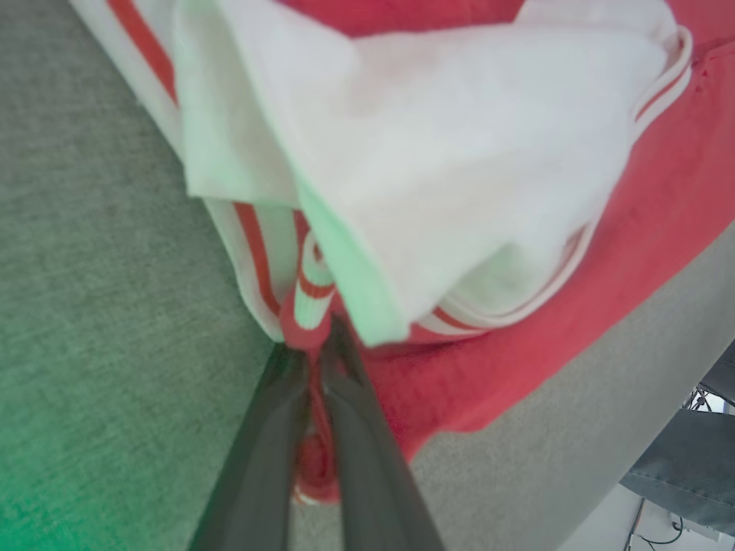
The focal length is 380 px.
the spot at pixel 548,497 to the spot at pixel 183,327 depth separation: 9 cm
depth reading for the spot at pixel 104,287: 5 cm
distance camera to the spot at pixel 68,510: 6 cm
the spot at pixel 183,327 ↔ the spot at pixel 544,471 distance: 15 cm
